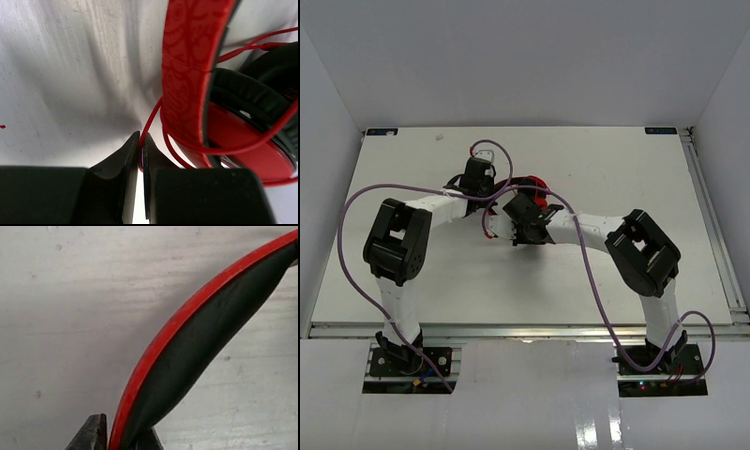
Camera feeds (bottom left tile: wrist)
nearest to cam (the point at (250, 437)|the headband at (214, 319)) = The headband at (214, 319)
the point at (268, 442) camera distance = 17.1 cm
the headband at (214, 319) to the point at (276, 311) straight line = 5.8 cm
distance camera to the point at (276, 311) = 17.1 cm
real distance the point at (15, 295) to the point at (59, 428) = 5.1 cm
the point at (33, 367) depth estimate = 16.0 cm
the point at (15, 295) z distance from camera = 15.9 cm
